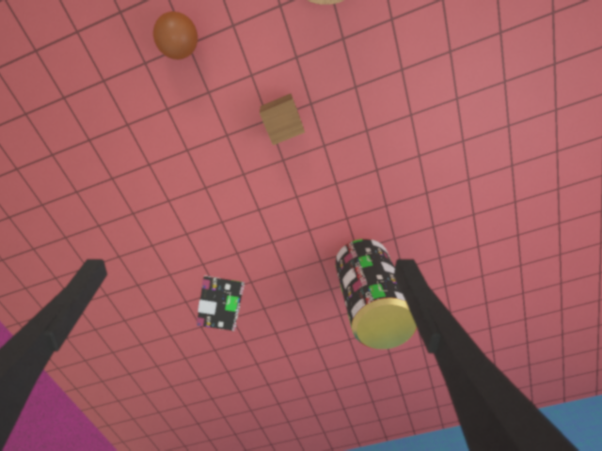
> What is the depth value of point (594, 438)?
60.0 cm.
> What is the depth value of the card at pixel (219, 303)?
51.6 cm.
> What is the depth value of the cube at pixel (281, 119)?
37.6 cm.
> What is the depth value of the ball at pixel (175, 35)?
32.9 cm.
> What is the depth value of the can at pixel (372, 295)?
38.8 cm.
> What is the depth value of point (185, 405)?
60.9 cm.
